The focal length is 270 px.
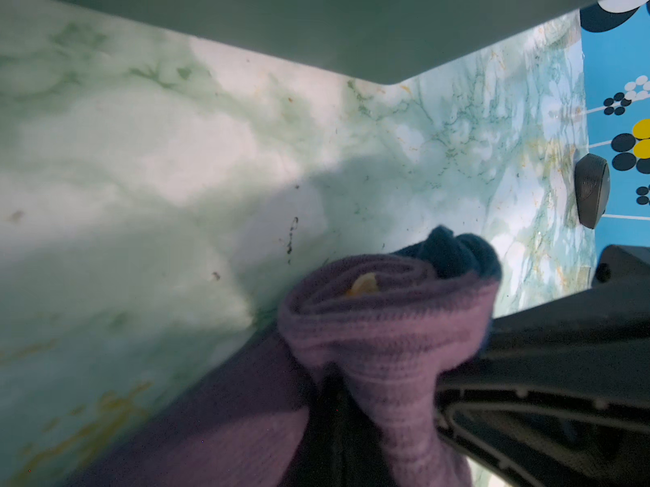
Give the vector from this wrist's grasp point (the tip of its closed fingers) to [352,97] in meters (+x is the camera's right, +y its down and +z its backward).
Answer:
(0.007, -0.100, -0.009)

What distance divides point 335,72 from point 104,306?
9.7 centimetres

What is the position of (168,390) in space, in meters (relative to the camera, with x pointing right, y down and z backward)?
(-0.039, 0.035, -0.074)

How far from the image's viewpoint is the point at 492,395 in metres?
0.07

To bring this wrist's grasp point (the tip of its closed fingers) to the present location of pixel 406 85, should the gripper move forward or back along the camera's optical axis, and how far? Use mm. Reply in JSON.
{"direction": "forward", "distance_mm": 29}

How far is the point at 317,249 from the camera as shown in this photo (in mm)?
99

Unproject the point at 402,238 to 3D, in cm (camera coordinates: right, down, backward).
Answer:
(3.8, -0.3, -12.8)

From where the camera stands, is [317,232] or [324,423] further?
[317,232]

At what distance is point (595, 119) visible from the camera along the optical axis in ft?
1.36

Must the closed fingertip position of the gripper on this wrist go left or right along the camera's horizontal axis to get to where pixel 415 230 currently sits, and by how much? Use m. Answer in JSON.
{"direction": "right", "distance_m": 0.041}

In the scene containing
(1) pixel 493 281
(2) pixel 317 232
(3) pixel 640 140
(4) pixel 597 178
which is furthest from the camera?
(3) pixel 640 140

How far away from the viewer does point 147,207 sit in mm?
69

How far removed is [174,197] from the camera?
0.236 ft

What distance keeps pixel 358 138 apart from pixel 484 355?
0.274ft

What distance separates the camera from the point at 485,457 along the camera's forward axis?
0.260 ft

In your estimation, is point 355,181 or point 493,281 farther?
point 355,181

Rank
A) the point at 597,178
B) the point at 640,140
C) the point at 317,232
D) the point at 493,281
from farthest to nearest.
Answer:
the point at 640,140
the point at 597,178
the point at 317,232
the point at 493,281

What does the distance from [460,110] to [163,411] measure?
0.19 m

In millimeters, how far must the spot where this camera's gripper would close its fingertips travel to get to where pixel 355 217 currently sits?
57

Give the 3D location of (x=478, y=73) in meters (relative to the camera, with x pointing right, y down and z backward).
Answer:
(0.103, -0.107, -0.171)

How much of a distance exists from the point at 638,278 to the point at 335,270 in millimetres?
95

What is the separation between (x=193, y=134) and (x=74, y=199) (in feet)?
0.10

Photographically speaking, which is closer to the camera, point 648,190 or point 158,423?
point 158,423

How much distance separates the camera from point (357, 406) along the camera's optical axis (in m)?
0.07

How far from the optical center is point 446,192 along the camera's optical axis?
15.0 centimetres

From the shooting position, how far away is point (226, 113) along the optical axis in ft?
0.26

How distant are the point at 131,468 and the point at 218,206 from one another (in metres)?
0.06
